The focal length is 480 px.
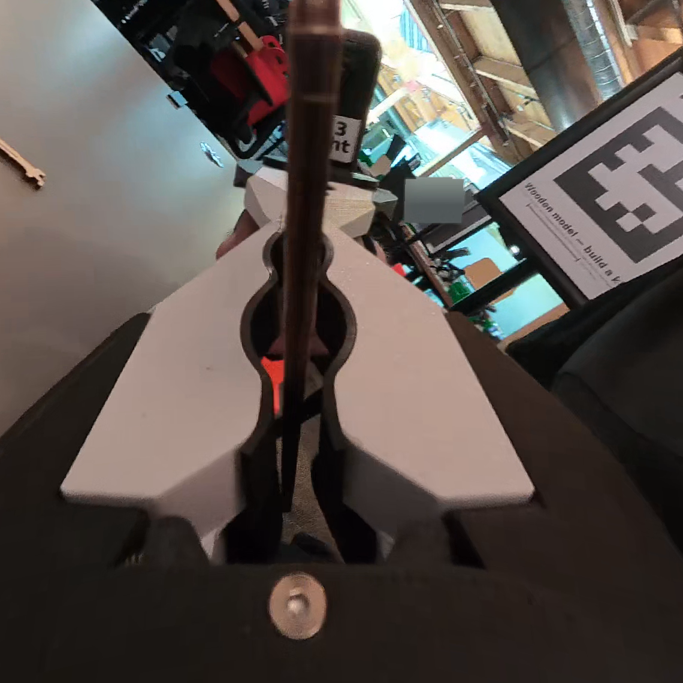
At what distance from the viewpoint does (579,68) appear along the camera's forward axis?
4098mm

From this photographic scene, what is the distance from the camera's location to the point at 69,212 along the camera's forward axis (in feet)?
0.779

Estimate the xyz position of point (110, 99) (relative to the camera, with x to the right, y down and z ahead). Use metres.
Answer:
(-0.195, -0.207, 0.364)

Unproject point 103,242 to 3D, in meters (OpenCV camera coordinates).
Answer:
(-0.132, -0.057, 0.249)

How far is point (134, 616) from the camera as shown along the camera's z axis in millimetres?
52

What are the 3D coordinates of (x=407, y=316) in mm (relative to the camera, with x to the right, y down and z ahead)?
(12, -6, 96)

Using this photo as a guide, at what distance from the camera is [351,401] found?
0.079 meters

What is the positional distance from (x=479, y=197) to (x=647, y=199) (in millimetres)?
197

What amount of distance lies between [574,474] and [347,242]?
0.221ft

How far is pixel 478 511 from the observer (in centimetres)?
6.8

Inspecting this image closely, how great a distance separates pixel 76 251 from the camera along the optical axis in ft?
0.741

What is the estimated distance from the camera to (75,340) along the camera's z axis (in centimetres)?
19.7

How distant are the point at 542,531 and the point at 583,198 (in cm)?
67.3

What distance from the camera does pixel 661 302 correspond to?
0.300 meters

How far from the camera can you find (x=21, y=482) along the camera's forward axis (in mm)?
65
